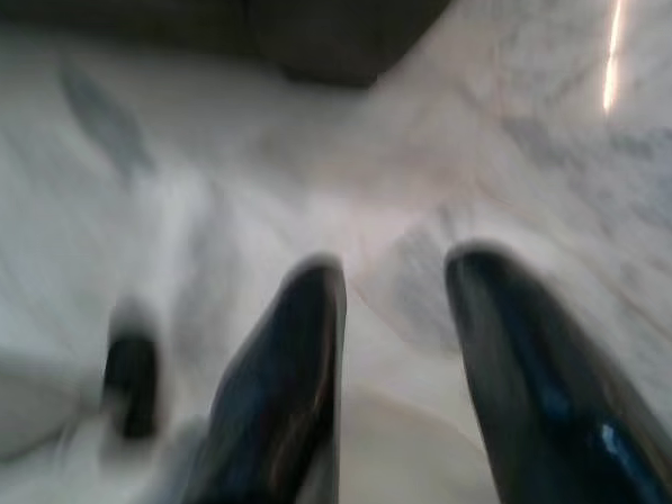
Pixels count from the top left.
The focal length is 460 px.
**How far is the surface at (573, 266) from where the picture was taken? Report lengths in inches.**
27 in

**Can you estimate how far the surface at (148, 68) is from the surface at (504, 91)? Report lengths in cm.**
58 cm

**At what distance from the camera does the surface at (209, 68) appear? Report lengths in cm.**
76 cm

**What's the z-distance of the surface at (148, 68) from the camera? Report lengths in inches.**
30 in

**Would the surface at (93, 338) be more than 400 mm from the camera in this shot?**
Yes

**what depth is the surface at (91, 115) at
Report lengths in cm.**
73 cm

